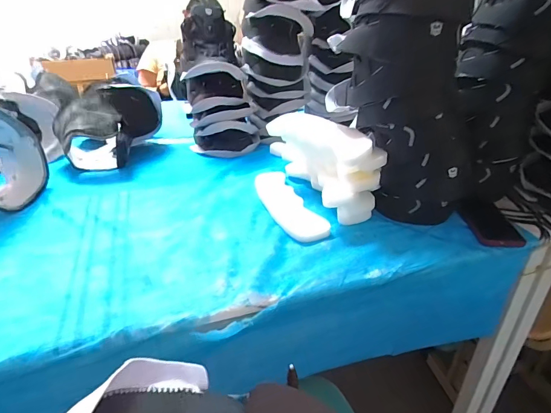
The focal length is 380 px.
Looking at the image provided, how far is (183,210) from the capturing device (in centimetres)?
75.0

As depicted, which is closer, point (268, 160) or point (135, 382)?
point (135, 382)

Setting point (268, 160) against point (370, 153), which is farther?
point (268, 160)

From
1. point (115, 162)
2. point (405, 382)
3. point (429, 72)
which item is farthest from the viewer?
point (405, 382)

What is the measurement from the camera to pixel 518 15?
0.577 metres

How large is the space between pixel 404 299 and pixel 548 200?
1.120ft

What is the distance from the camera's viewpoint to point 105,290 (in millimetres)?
557

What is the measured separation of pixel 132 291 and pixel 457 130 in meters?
0.565

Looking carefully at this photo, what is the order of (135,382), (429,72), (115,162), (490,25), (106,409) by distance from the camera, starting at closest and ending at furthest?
(106,409), (135,382), (429,72), (490,25), (115,162)

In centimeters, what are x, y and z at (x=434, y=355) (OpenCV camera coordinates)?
(50.0, 46.8, 116.9)

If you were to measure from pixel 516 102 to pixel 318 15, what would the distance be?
583mm

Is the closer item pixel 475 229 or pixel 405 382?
pixel 475 229

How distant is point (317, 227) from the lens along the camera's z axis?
0.677 m

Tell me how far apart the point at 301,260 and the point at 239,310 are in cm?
14.2

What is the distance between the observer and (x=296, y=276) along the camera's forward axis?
1.927ft

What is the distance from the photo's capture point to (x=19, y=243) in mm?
658

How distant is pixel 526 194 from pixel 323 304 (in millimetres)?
467

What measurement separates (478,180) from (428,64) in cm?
27.6

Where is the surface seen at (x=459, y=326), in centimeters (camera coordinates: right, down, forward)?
(36.6, 24.0, 73.9)

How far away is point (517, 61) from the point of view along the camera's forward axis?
0.596 metres

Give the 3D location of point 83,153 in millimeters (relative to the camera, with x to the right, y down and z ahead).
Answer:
(-480, -134, 968)

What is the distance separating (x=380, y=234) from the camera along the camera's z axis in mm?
669

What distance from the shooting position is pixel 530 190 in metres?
0.717
